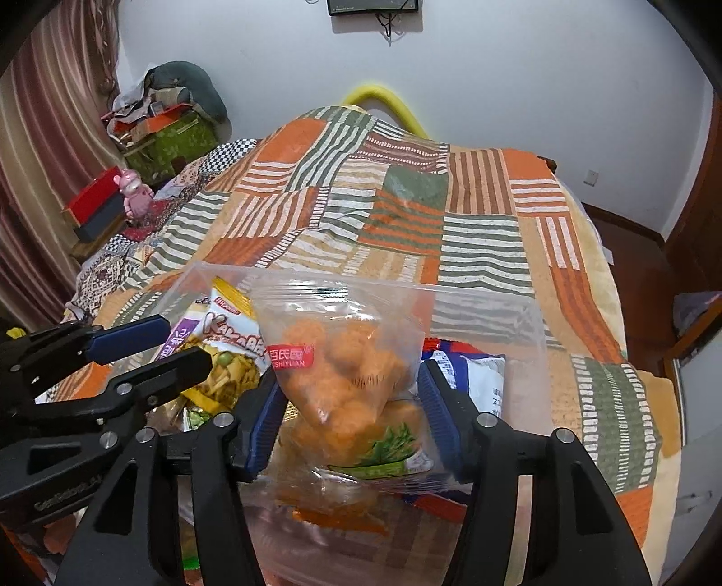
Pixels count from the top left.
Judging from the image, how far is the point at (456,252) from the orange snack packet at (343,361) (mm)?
313 millimeters
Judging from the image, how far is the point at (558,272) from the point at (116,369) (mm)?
550 millimeters
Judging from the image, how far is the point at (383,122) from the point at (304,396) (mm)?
750 millimeters
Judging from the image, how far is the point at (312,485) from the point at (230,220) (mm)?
487 millimeters
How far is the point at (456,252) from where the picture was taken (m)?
0.361 meters
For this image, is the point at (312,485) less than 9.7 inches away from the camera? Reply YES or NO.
YES
